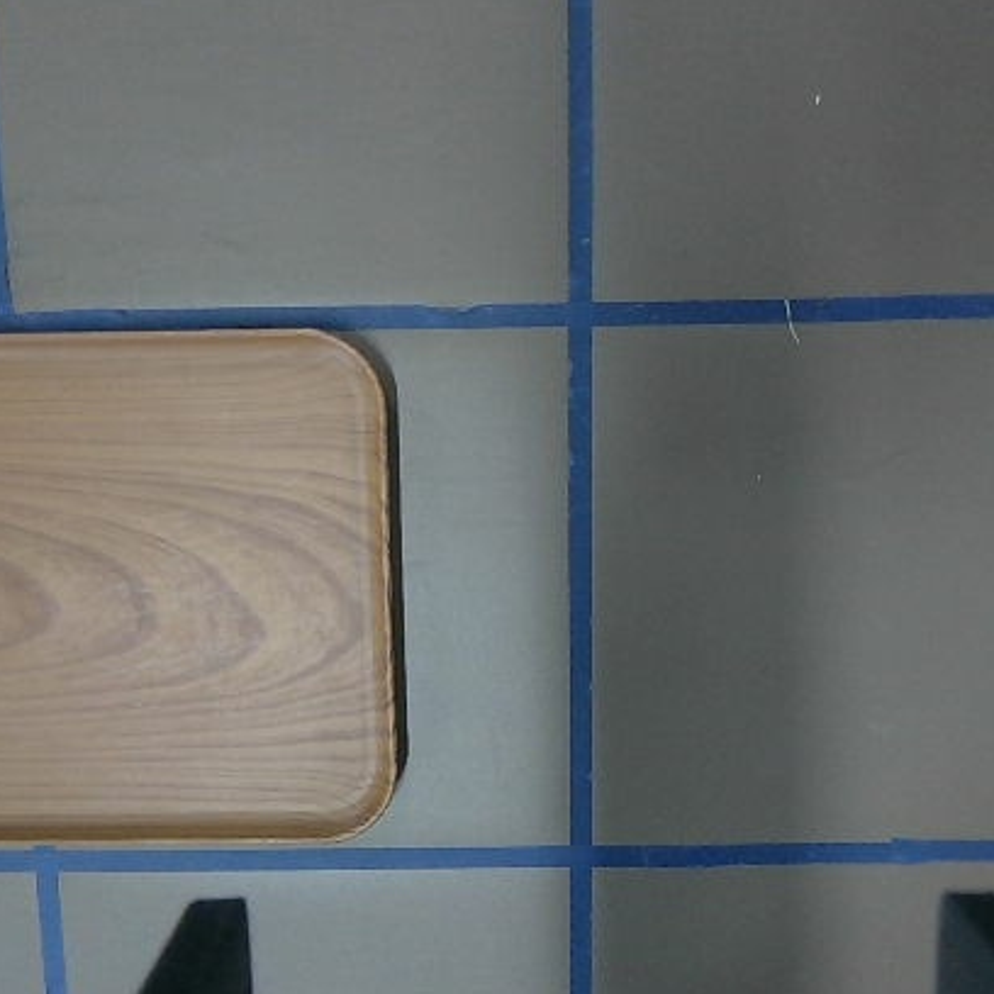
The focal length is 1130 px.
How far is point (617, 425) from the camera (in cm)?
47.8
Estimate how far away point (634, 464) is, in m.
0.48
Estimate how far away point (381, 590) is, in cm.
48.9
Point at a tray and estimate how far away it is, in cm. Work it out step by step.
Position in the image: (49, 585)
Edge pixels: (53, 338), (56, 840)
Size in the image = √((56 − 53)² + (840 − 338)²) = 502 px
Actual size ≈ 22.5 cm
Depth = focal length × actual size ÷ size in the image = 1130 × 22.5 ÷ 502 = 50.6 cm
